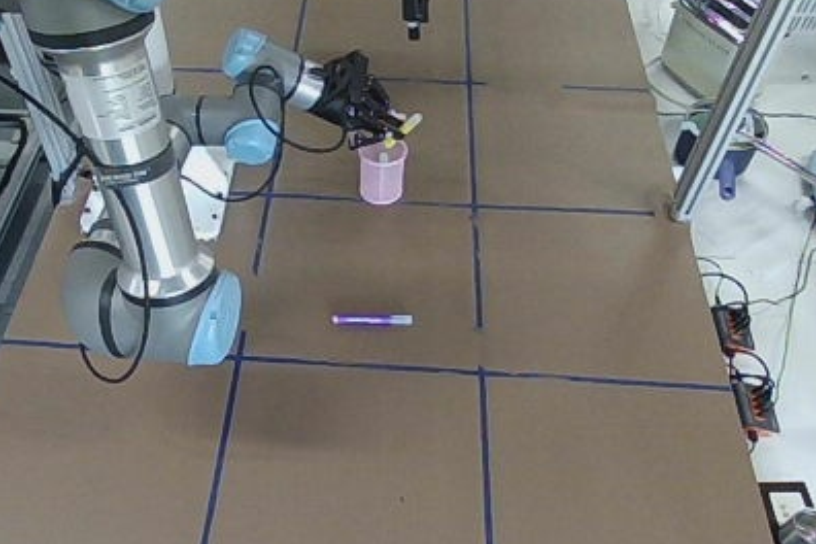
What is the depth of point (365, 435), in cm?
117.5
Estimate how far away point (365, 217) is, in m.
1.450
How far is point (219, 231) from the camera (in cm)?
142.1
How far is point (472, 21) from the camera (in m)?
1.857
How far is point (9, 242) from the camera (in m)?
2.550
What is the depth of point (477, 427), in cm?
118.0
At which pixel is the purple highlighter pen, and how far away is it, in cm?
(343, 318), 129.3 cm
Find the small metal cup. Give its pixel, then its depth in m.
(806, 534), 1.090 m
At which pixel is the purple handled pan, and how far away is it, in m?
(738, 159), 1.614 m
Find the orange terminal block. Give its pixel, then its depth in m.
(753, 396), 1.291 m
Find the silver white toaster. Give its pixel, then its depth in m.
(707, 25), 1.744 m
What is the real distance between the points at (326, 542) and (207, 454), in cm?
23.2
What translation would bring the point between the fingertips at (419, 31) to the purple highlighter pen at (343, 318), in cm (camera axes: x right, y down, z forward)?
-15.2, 58.4, -20.9
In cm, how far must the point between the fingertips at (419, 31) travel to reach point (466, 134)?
22.4
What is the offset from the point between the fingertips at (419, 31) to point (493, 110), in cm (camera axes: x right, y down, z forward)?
17.6, 10.2, 14.6
